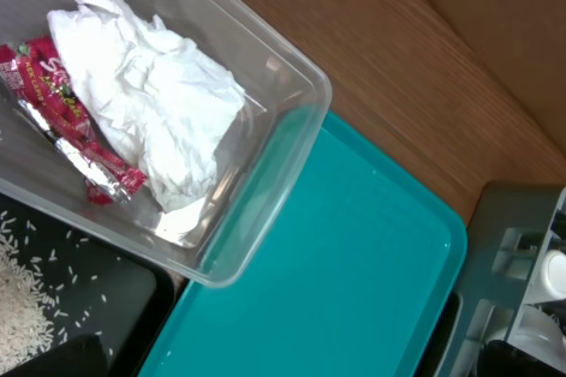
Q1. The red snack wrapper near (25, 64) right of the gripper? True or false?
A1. False

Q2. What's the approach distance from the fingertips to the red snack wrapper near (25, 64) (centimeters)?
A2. 22.0

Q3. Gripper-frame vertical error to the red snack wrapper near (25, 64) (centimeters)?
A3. up 4.9

